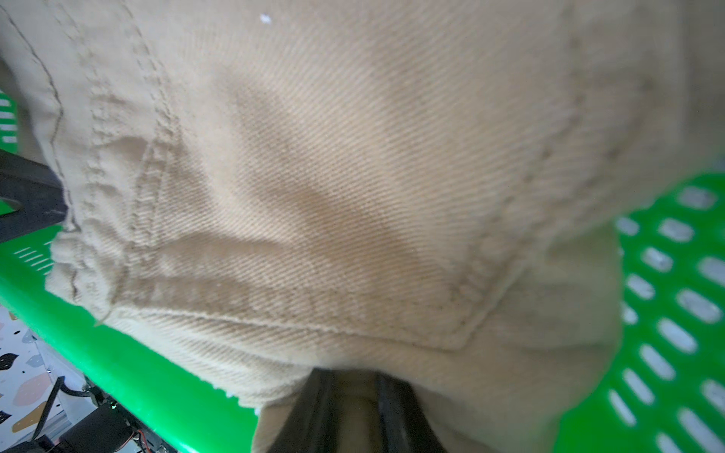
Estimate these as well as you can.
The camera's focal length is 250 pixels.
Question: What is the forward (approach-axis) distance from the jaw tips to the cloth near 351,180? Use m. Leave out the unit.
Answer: 0.013

